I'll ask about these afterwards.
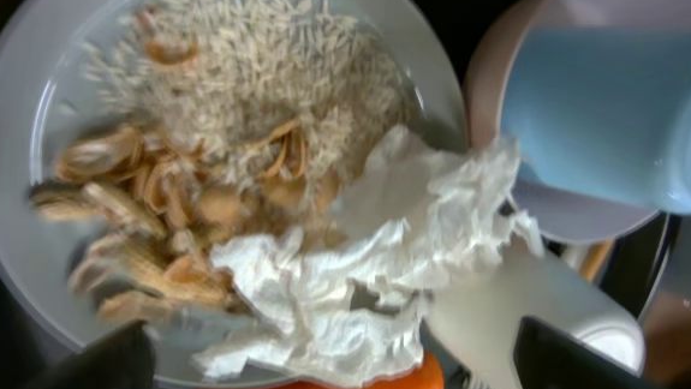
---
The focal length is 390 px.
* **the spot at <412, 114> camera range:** 181 mm
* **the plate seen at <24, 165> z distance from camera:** 138 mm
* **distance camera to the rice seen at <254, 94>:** 150 mm
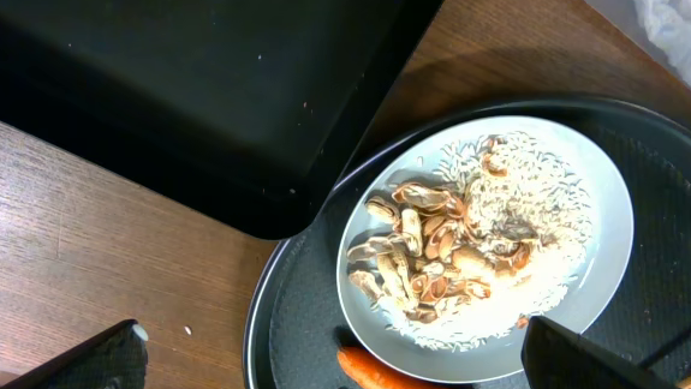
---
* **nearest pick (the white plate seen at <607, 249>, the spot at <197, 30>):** The spot at <197, 30>
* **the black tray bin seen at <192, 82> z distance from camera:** 211 mm
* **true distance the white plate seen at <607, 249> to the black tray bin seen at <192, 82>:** 277 mm
